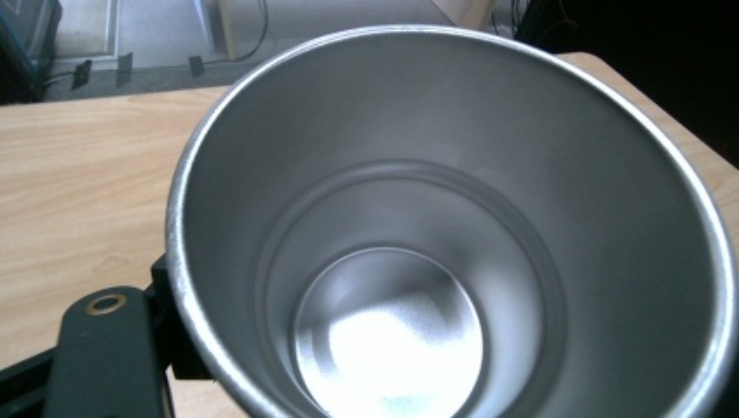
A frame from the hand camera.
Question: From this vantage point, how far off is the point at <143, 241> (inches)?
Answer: It's about 10.7 in away.

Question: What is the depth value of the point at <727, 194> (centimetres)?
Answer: Somewhere near 37.3 cm.

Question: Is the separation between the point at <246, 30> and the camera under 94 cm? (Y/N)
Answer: N

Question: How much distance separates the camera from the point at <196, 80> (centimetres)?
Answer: I'd estimate 140.7 cm.

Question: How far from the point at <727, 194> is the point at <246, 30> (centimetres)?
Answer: Best guess: 165.9 cm.

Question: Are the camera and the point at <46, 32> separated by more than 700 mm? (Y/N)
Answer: Y

